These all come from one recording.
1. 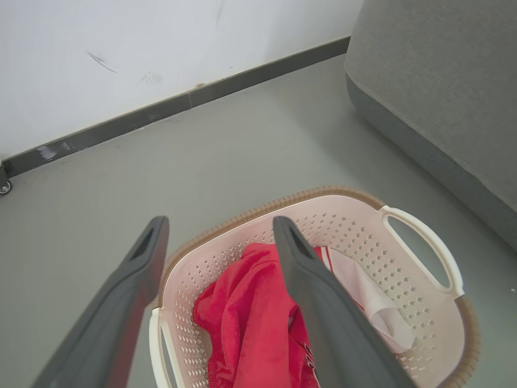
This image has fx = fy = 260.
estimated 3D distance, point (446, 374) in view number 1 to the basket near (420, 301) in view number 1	86 mm
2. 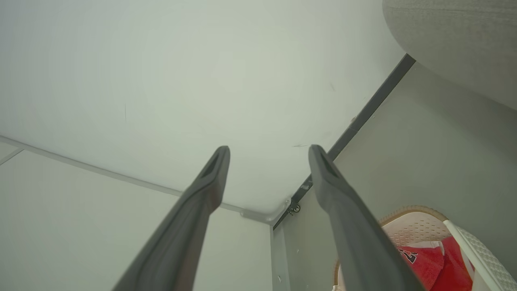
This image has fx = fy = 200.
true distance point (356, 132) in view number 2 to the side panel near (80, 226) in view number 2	1210 mm
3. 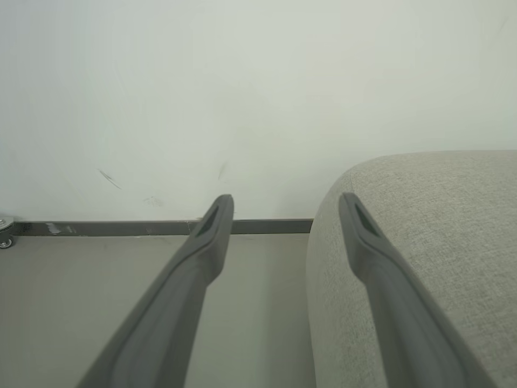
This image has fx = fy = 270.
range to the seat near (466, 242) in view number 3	189 mm
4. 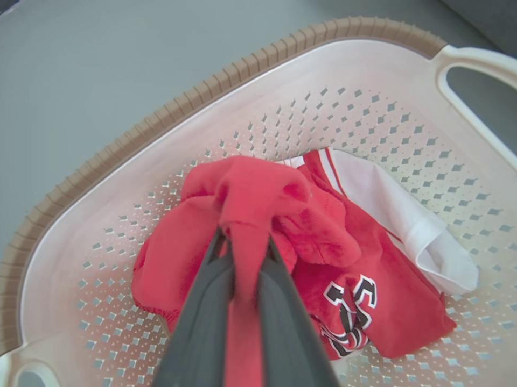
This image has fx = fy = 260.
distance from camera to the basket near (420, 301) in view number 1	316 mm
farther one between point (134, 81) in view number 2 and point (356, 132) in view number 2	point (356, 132) in view number 2
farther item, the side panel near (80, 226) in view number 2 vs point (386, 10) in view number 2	the side panel near (80, 226) in view number 2
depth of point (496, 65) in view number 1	348 mm
